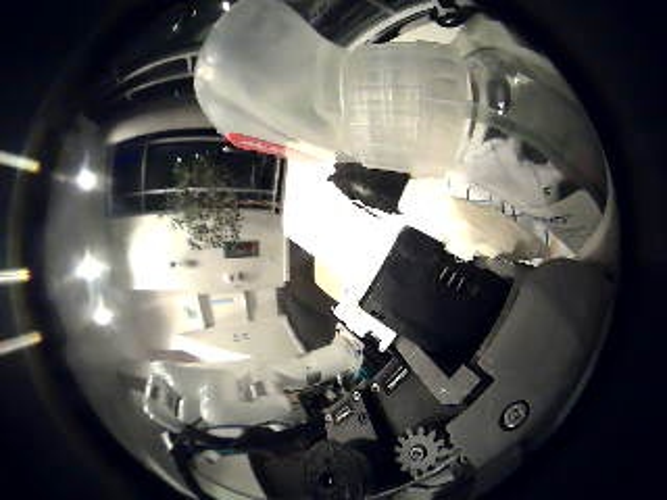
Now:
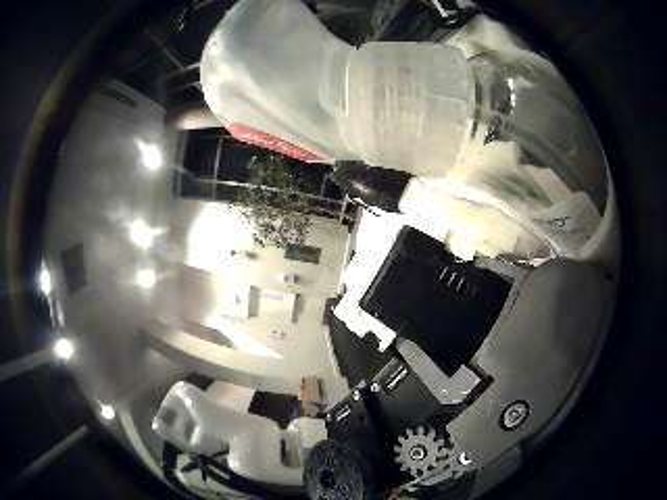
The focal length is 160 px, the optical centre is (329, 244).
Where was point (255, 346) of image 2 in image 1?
[221, 354]
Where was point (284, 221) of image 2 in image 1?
[216, 220]
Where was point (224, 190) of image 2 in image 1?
[153, 200]
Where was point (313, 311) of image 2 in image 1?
[267, 304]
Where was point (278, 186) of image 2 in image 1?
[204, 185]
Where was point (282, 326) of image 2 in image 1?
[241, 327]
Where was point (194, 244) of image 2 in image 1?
[135, 265]
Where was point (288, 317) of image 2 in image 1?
[244, 317]
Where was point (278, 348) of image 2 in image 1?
[243, 350]
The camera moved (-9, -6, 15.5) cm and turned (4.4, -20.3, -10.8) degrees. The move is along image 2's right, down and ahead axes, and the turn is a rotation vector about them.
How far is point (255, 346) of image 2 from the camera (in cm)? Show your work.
In image 1: (221, 354)
Lens distortion: too large to triangulate
Depth ≈ 304.3 cm
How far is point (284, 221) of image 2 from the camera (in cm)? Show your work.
In image 1: (216, 220)
Lens distortion: too large to triangulate
Depth ≈ 216.9 cm
